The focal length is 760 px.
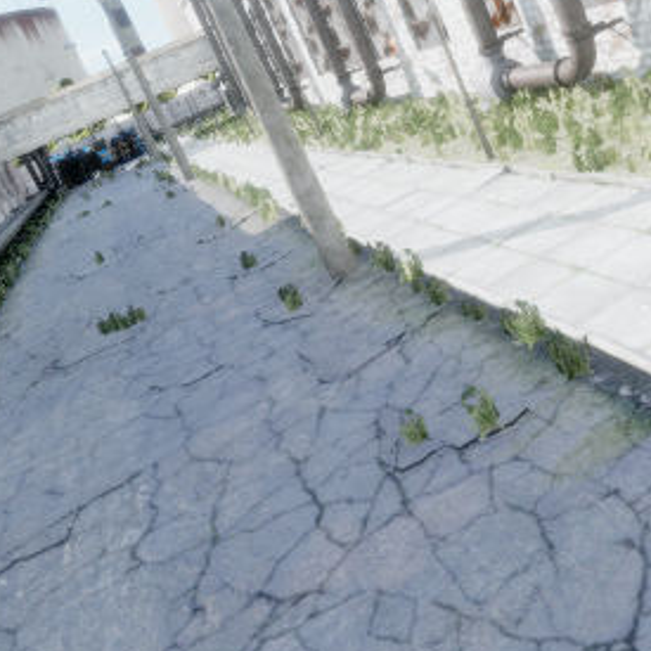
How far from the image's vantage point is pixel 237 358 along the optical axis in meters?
11.6

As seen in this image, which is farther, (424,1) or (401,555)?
(424,1)

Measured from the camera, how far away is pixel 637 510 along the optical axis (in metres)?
5.48

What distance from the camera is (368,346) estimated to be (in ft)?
32.3

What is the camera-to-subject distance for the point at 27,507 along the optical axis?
33.5 feet

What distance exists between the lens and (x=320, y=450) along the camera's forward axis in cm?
814

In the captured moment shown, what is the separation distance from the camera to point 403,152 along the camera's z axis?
19909 mm

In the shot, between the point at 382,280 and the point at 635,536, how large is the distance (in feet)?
22.7

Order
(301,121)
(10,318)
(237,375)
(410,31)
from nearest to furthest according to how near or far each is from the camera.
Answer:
1. (237,375)
2. (10,318)
3. (410,31)
4. (301,121)

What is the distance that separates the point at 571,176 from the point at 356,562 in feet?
25.8

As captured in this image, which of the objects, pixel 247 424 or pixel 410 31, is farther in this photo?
pixel 410 31

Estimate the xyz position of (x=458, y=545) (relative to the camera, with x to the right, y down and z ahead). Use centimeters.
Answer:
(101, 156, 602)

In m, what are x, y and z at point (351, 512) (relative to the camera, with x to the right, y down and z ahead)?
(0.25, 1.53, 7.00)

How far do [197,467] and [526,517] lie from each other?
428 cm

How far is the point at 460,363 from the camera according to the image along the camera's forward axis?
8390 millimetres

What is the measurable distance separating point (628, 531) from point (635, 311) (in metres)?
2.98

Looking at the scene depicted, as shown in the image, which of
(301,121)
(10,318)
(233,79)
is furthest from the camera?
(233,79)

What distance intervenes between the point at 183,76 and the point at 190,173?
30576 mm

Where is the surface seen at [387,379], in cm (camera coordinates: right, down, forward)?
(72, 54, 883)

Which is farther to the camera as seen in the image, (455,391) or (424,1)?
(424,1)

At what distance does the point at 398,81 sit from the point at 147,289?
15.7 meters

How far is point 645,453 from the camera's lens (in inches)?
232

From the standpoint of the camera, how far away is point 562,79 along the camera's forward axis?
16.7 m
